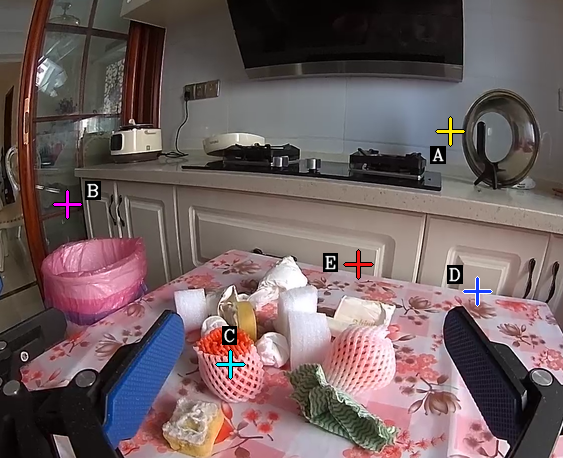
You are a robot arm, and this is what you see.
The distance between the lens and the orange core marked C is 335 mm.
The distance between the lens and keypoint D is 593 mm.
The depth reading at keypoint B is 1428 mm.
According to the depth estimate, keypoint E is 723 mm from the camera.
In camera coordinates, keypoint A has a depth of 1012 mm.
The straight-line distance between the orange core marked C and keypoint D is 563 mm.
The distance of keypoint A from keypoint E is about 704 mm.
